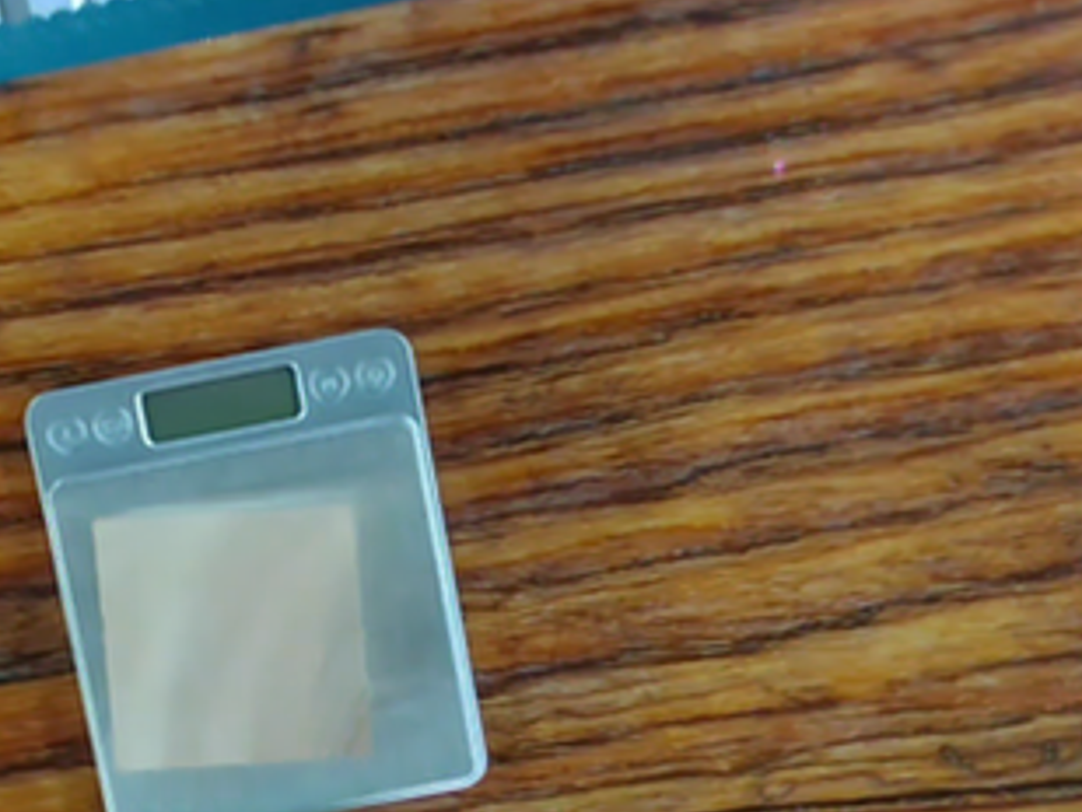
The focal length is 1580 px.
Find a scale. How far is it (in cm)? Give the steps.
Location: (236, 470)
Edge pixels: (67, 626), (446, 554)
Span in the image = √((446 - 67)² + (626 - 554)²) = 386 px
Physical span ≈ 10.4 cm
Distance from the camera = focal length · physical span / span in the image = 1580 · 10.4 / 386 = 42.6 cm
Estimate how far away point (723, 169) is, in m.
0.424
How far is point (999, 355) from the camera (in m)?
0.427
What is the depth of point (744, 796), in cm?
44.1
